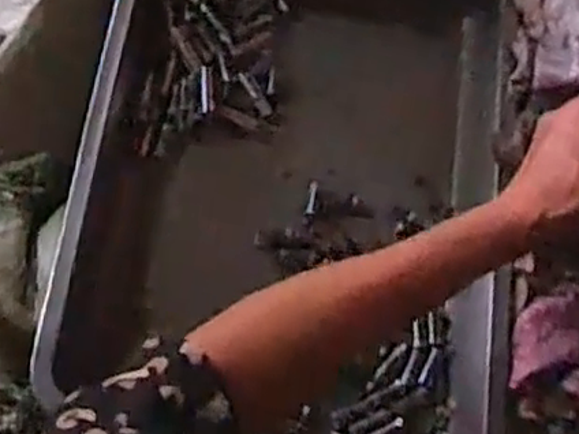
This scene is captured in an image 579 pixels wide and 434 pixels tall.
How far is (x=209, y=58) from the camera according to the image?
2.103 feet

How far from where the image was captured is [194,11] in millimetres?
643

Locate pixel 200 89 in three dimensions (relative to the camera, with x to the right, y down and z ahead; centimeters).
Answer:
(-6.4, -9.1, 63.3)

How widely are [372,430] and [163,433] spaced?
236 mm

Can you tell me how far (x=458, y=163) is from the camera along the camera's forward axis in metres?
0.642

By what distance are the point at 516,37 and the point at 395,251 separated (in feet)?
0.849

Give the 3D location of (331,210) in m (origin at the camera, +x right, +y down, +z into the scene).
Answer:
(0.027, -0.005, 0.625)

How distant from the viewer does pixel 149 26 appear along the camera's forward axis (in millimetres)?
626

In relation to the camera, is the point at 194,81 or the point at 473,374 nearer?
the point at 473,374

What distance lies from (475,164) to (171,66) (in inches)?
8.77

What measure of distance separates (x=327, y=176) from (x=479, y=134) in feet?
0.358

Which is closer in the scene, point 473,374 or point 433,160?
point 473,374

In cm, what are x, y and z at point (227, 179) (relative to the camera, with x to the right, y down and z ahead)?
(-4.4, -2.6, 62.0)

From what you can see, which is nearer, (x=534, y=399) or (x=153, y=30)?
(x=534, y=399)

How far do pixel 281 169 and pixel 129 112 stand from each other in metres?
0.114

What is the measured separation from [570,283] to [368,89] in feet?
0.628

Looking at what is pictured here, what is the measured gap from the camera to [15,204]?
61.5cm

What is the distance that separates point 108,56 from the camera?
595 millimetres

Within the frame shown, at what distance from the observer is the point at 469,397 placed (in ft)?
1.878

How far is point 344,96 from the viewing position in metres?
0.654

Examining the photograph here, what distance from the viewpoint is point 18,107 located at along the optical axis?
622 millimetres
